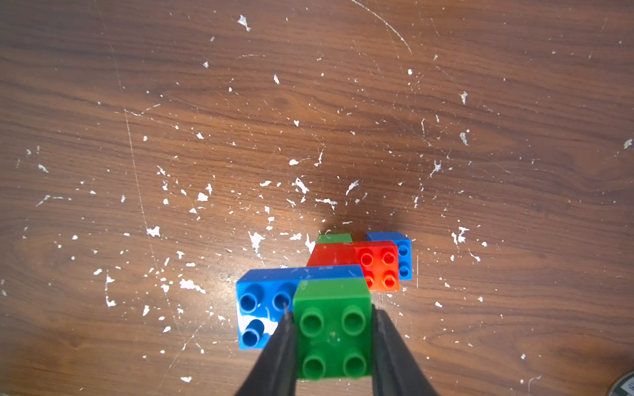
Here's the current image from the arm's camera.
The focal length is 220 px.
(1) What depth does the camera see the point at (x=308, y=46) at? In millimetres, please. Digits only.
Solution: 219
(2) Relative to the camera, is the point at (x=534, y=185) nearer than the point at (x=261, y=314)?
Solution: no
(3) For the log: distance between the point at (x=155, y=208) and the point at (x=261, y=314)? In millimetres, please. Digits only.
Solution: 190
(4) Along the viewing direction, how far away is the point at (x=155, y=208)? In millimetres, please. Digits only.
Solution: 226
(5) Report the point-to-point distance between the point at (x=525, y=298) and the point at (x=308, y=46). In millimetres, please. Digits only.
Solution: 315
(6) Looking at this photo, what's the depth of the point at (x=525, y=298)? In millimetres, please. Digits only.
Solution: 218
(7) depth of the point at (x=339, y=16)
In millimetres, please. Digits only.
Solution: 217
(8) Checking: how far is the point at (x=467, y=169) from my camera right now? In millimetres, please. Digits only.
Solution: 217
